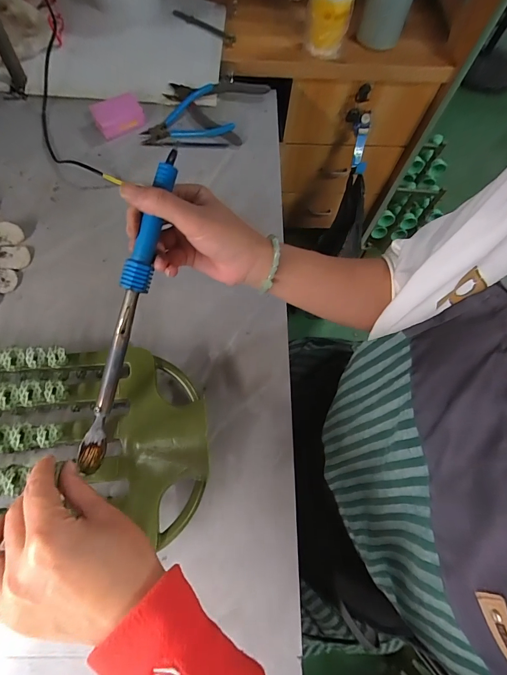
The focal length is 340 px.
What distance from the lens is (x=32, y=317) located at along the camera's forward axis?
429mm

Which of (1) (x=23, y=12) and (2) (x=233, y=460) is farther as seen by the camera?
(1) (x=23, y=12)

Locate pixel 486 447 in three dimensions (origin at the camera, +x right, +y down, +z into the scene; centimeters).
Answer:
(13.8, 6.6, 20.8)

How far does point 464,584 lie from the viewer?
0.209 metres

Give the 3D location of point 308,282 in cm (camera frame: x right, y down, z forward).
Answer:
(5.6, -5.7, 35.4)

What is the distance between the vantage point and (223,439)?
15.08 inches

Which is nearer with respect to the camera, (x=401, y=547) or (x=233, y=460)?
(x=401, y=547)

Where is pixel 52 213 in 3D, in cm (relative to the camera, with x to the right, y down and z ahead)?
(-30.1, -18.5, 49.3)

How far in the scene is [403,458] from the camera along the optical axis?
0.913ft

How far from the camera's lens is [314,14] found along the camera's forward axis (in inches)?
22.91

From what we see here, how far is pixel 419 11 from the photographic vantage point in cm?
61.2

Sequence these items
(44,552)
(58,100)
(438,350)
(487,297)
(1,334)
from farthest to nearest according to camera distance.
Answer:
(58,100)
(1,334)
(438,350)
(487,297)
(44,552)

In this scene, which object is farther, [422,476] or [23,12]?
[23,12]

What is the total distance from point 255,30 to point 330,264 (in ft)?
2.117

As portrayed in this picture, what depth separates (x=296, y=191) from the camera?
3.134 feet

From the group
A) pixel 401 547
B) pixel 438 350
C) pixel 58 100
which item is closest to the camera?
pixel 438 350

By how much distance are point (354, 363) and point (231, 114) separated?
0.504 m

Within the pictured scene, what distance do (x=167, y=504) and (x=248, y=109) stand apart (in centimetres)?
63.8

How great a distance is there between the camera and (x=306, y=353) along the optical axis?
1.747ft

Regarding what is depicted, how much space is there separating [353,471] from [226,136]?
0.535 meters

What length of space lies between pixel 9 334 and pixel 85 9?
0.742 metres

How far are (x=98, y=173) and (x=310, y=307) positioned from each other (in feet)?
1.283

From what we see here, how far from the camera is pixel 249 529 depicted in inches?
14.42
